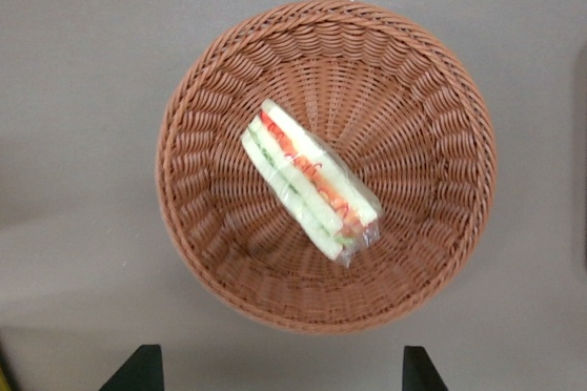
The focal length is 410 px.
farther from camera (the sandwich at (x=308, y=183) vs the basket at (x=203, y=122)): The basket.
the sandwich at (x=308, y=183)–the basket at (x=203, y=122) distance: 120 millimeters.
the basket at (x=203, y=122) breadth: 286 millimeters.
